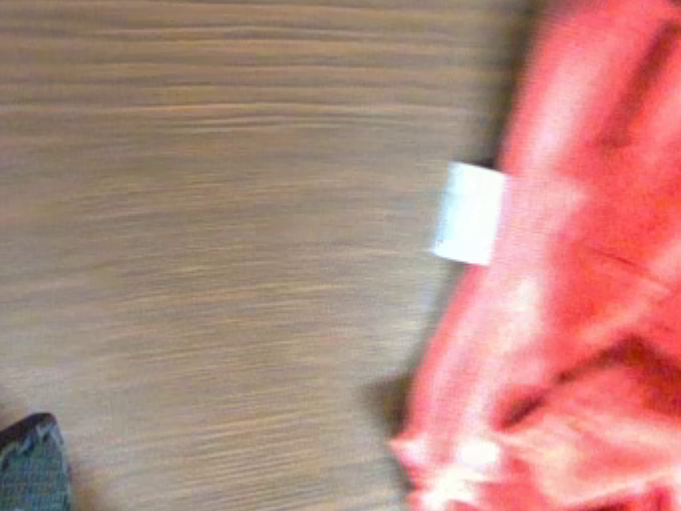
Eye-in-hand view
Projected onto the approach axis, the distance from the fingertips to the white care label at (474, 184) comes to 5.4 in.
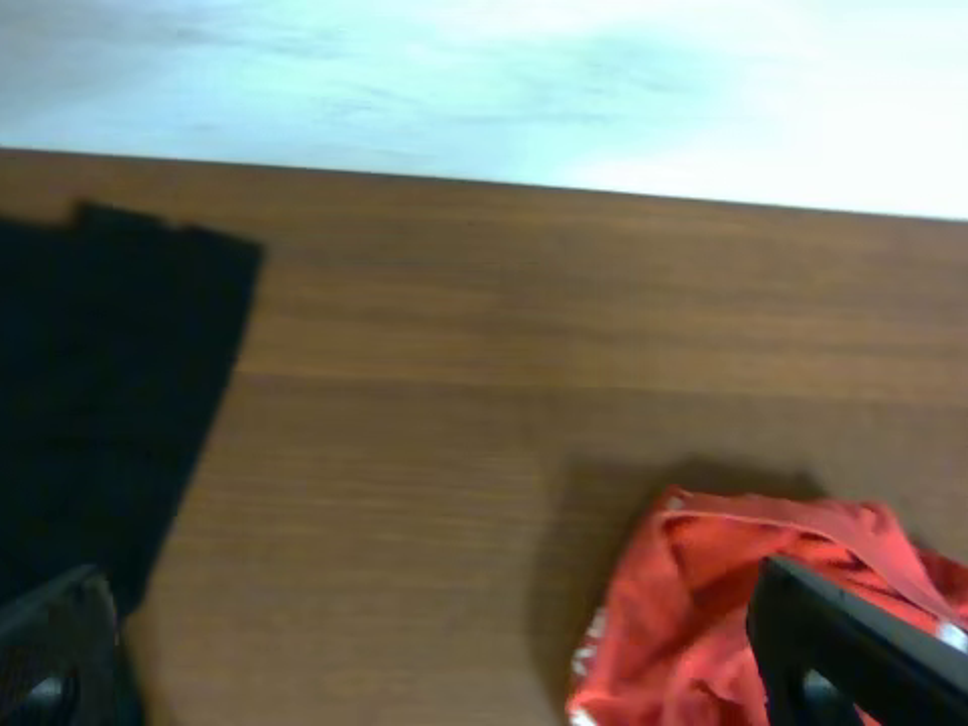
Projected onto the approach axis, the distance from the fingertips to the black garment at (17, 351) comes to 11.4 in.
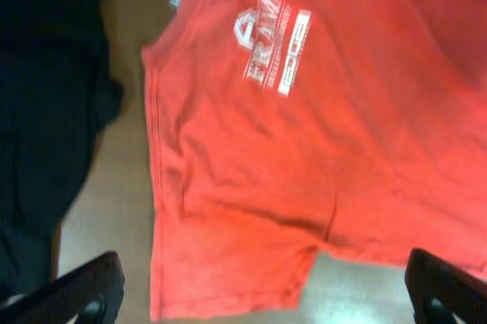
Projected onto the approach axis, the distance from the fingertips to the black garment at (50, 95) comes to 9.2 in.
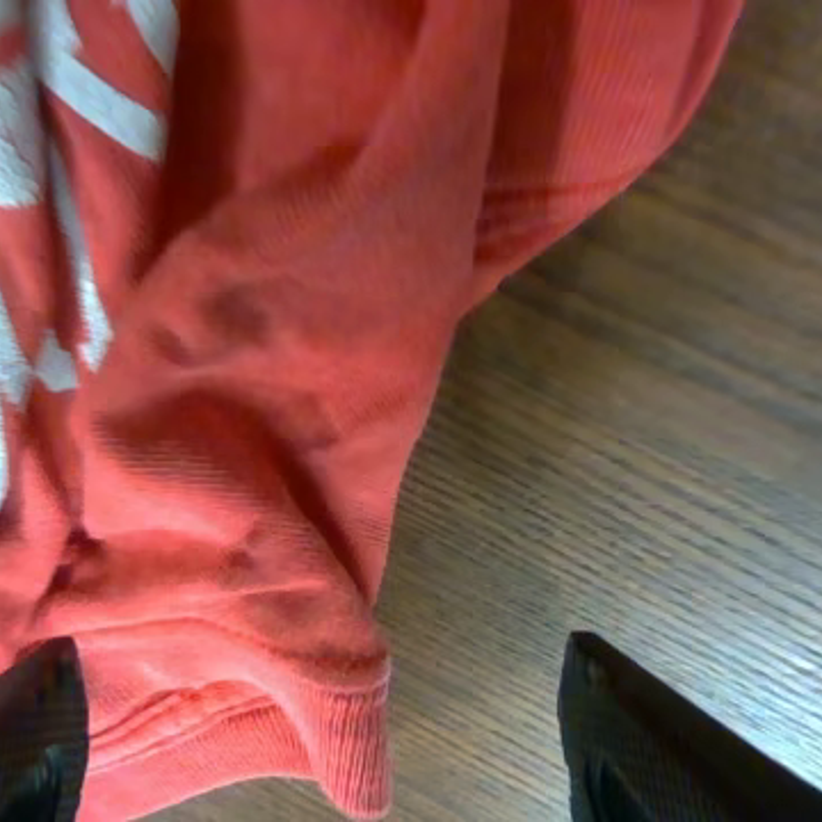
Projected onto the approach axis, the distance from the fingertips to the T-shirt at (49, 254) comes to 0.9 in.
